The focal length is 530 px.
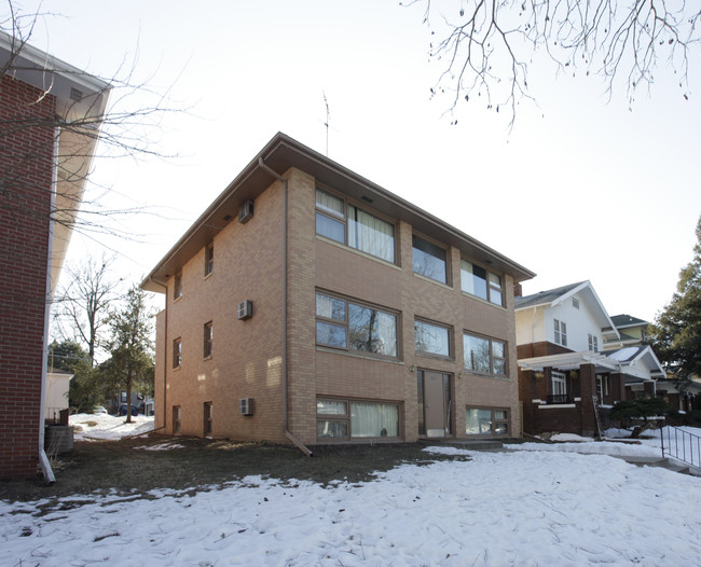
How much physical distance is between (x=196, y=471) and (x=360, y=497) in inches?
115

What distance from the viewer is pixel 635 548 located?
5.41 meters

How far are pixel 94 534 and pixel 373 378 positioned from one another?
8401 millimetres

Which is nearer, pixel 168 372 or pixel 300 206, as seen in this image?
pixel 300 206

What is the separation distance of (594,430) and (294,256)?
49.8ft

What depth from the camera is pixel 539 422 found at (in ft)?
72.1

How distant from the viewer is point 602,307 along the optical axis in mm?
28859

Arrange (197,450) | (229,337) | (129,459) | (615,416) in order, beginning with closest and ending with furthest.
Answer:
(129,459) → (197,450) → (229,337) → (615,416)

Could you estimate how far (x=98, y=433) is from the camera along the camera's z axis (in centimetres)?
2050

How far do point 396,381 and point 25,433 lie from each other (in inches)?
328

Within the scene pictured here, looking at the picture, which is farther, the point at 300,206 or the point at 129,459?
the point at 300,206

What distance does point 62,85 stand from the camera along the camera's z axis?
8.02m

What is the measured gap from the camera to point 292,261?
11.5m

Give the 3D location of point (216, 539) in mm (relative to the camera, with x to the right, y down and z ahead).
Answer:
(-1231, 2349, 4891)

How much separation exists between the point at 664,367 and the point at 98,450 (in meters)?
35.4

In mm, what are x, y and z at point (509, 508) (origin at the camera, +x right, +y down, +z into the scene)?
(1933, 2732, 6480)

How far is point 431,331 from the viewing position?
50.1 ft

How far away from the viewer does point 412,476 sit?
320 inches

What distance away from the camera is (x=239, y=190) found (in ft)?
43.1

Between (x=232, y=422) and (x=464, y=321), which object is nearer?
(x=232, y=422)

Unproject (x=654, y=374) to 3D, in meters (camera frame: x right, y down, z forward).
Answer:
(17.45, 5.24, 30.66)

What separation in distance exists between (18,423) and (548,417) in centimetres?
1967

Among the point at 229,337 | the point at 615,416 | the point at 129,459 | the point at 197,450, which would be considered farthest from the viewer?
the point at 615,416
